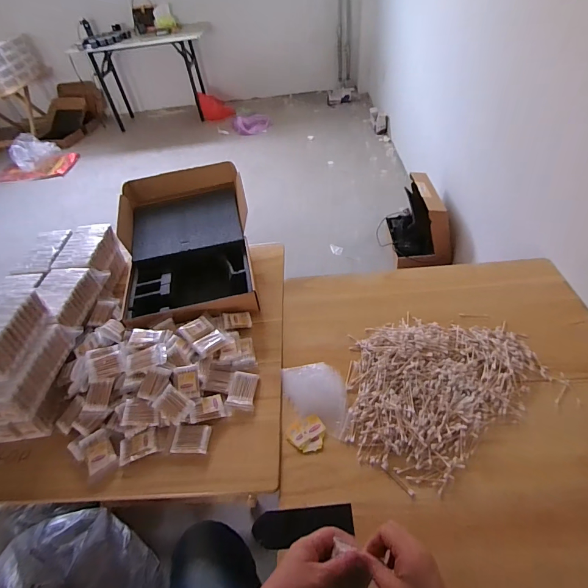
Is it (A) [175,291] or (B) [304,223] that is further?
(B) [304,223]

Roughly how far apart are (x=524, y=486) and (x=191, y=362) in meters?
0.74

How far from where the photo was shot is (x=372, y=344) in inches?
35.12

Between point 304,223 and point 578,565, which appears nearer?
point 578,565

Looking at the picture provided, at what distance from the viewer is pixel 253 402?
82.7cm

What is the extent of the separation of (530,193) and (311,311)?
3.007ft

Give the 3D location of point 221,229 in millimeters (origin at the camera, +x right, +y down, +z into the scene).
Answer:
(-235, -210, 1160)

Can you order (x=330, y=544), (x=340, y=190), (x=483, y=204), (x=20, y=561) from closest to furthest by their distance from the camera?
(x=330, y=544) < (x=20, y=561) < (x=483, y=204) < (x=340, y=190)

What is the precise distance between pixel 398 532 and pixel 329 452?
31.3 cm

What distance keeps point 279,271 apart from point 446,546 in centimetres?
80.6

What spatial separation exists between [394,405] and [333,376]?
0.15 m

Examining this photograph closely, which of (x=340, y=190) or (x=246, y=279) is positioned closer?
(x=246, y=279)

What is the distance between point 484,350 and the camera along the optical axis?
85.4 cm

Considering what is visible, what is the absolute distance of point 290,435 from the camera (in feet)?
2.53

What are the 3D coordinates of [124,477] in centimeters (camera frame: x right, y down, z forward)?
(-35.4, 38.4, 75.0)

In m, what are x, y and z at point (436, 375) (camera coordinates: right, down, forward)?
(0.319, 0.182, 0.804)

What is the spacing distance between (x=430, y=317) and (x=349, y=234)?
123.3 centimetres

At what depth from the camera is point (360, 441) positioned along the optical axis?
743 mm

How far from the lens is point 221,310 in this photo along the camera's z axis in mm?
998

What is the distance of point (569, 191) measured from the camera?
110.0 centimetres

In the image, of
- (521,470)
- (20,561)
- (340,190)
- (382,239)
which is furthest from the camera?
(340,190)

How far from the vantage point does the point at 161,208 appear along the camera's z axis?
122.5cm

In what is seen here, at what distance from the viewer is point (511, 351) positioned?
85.7 cm
